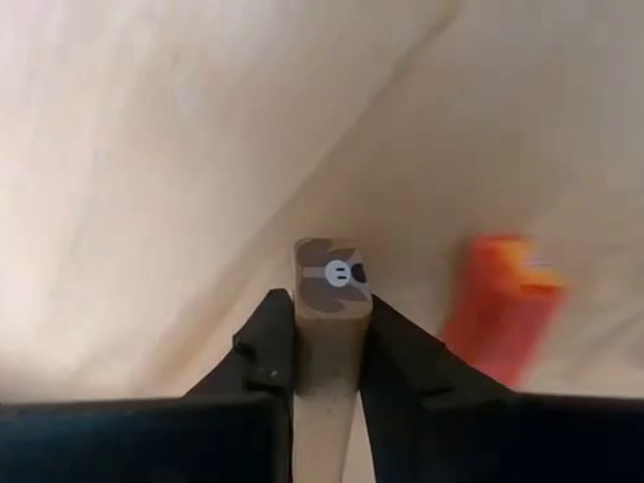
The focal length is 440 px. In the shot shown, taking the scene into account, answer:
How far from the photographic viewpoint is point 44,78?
9.4 cm

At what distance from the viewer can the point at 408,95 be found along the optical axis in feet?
0.320

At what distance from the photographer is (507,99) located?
98mm

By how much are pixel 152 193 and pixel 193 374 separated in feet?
0.220

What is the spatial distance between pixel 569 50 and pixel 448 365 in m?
0.070

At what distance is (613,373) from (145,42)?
162 mm

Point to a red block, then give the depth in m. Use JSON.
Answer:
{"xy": [499, 309], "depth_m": 0.102}

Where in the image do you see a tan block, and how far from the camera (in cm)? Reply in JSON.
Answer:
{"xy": [332, 311], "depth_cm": 8.6}

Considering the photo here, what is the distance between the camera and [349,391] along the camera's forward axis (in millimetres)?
94

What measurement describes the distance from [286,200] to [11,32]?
0.071m

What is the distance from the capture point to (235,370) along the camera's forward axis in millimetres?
68

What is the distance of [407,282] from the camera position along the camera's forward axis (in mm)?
124

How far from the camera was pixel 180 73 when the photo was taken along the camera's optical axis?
9.4 centimetres

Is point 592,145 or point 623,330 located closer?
point 592,145

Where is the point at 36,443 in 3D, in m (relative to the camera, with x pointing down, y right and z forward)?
(0.016, -0.023, 0.033)

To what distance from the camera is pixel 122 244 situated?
4.60 inches

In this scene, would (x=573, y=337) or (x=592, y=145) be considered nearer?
(x=592, y=145)

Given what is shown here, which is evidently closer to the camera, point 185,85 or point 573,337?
point 185,85

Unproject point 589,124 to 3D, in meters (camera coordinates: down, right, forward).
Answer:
(-0.026, 0.059, 0.101)
